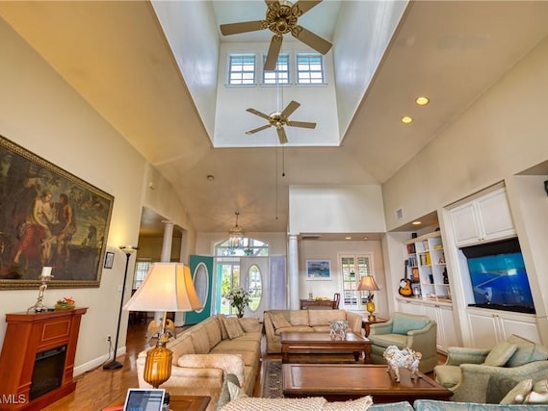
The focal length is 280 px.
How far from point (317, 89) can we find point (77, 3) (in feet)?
15.8

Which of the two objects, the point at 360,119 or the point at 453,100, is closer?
the point at 453,100

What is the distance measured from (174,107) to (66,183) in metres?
2.08

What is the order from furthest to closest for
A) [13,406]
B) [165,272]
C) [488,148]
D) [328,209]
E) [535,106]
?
[328,209] → [488,148] → [535,106] → [13,406] → [165,272]

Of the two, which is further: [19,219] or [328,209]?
[328,209]

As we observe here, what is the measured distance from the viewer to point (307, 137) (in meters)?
6.15

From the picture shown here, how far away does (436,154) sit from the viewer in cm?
490

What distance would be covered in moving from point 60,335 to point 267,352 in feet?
10.6

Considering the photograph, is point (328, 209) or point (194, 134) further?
point (328, 209)

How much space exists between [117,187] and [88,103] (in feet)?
4.53

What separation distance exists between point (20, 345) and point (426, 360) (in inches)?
190

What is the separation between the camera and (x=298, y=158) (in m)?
6.48

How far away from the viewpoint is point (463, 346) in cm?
427

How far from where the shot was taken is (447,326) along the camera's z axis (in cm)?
483

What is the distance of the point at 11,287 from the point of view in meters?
2.81

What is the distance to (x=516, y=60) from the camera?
330 cm

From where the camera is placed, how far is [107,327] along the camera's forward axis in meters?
4.51

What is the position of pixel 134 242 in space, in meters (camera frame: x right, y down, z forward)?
(-2.67, 0.70, 5.30)

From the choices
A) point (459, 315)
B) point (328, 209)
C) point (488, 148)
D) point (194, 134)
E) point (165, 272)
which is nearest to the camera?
point (165, 272)

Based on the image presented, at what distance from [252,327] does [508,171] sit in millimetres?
4338

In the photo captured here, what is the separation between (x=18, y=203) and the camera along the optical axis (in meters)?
2.89

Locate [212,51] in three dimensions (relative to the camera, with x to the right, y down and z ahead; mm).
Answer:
(-1378, -3433, 6228)

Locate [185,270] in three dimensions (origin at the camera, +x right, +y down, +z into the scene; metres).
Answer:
(-0.60, 0.44, 1.89)
